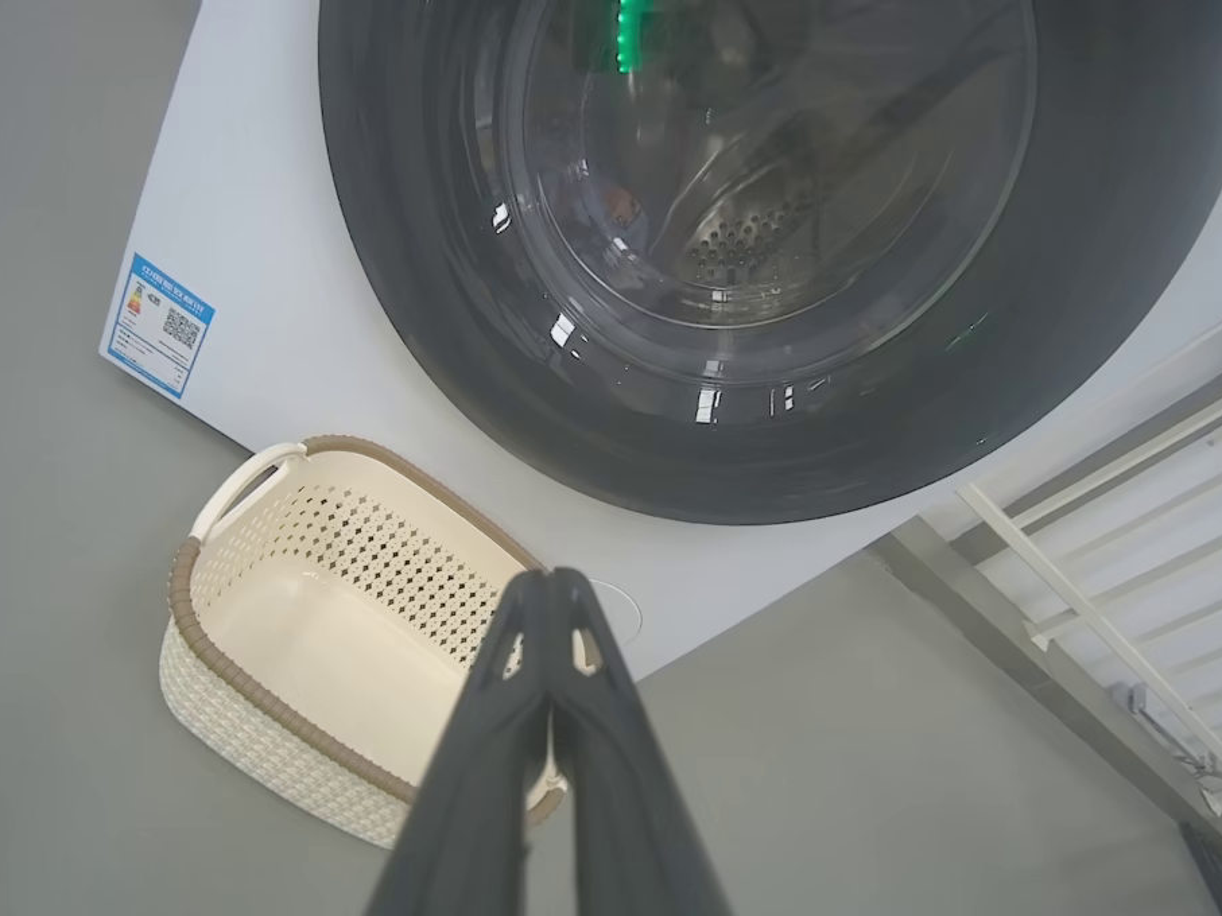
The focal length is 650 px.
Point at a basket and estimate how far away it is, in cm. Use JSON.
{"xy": [342, 570], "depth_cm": 56.0}
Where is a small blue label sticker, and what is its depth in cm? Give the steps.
Location: (163, 318)
Edges: (116, 310), (201, 344)
Size in pixels = sqrt((201 - 116)^2 + (344 - 310)^2) = 92 px
True size ≈ 7.3 cm
Depth = focal length * true size / size in pixels = 650 * 7.3 / 92 = 51.6 cm
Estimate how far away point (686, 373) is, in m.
0.453
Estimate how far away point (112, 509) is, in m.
0.479
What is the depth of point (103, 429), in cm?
51.1
